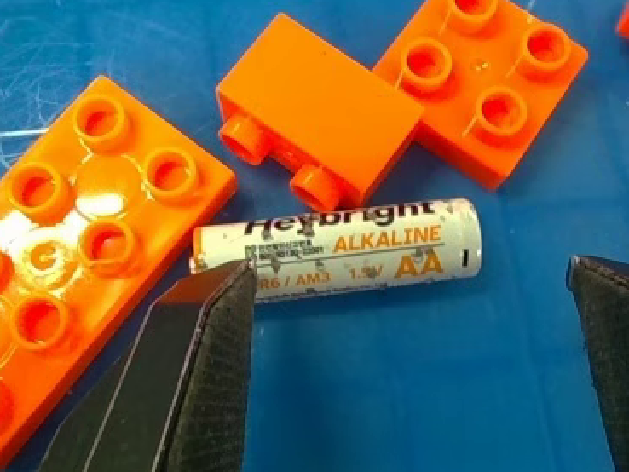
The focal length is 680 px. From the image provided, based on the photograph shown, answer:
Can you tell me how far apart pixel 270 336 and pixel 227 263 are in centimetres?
2.3

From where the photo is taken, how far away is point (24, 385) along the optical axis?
0.10 m

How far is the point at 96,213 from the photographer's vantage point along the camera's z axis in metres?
0.11

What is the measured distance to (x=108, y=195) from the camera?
114mm

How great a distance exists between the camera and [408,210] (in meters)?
0.12

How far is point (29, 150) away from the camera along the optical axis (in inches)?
4.51

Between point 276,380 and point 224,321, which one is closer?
point 224,321

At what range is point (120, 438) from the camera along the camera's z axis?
0.06 m

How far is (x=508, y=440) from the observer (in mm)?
117

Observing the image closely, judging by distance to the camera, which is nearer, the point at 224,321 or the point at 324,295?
the point at 224,321

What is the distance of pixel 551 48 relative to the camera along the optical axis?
5.06 inches

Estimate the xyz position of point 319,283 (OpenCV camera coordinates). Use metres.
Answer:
(0.001, 0.008, 0.114)

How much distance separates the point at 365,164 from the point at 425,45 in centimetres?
2.7

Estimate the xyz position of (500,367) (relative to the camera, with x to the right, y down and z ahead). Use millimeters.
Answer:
(33, 23, 120)

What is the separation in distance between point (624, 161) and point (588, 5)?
0.04 metres

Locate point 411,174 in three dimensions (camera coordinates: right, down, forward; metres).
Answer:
(0.019, -0.012, 0.129)

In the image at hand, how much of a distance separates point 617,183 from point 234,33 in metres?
0.08

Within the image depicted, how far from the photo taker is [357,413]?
0.383 ft

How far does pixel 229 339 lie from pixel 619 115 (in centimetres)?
9.5

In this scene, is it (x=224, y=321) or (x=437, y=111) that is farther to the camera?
(x=437, y=111)
